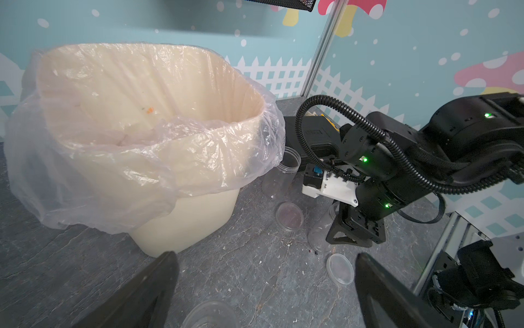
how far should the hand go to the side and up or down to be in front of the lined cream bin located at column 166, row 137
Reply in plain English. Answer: Go 8.1 cm to the left and 3.5 cm up.
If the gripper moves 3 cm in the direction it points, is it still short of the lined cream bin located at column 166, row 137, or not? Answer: yep
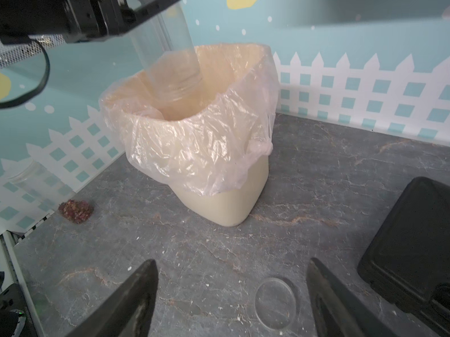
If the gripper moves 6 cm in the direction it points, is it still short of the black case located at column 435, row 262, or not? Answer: yep
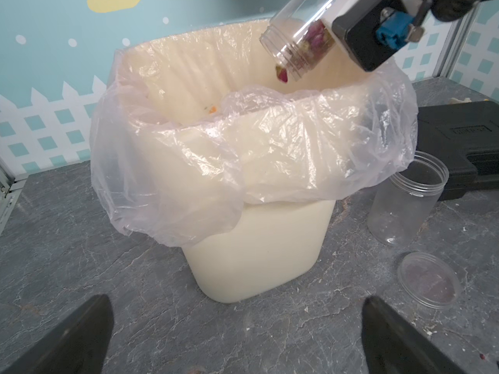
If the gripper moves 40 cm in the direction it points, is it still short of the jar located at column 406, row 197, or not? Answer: nope
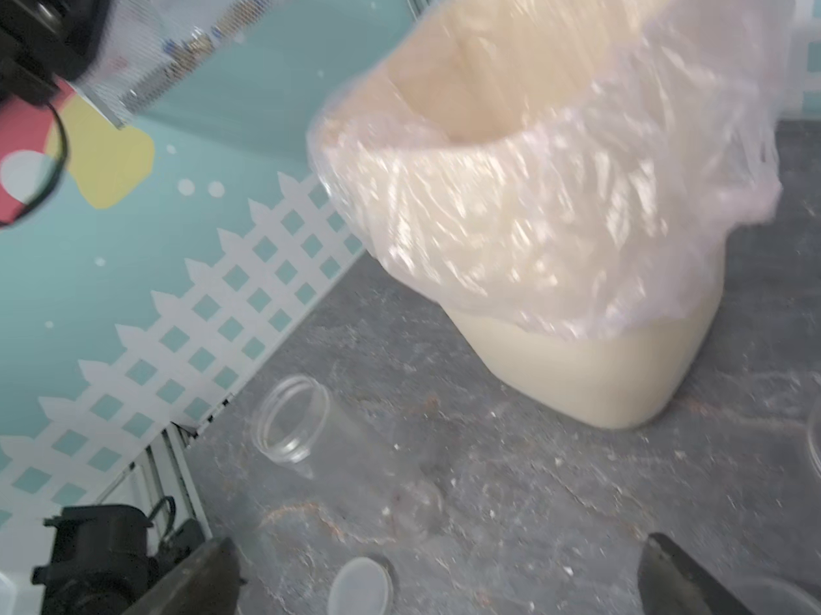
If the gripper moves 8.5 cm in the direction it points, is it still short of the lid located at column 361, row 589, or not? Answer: yep
